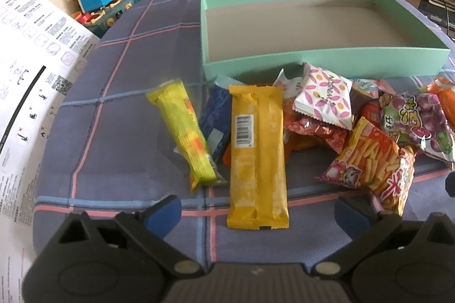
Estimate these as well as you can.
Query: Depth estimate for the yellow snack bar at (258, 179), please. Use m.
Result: 0.202 metres.
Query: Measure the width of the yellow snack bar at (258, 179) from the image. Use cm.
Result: 4.6 centimetres.
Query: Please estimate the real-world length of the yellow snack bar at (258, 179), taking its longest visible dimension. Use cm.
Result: 13.4 centimetres.
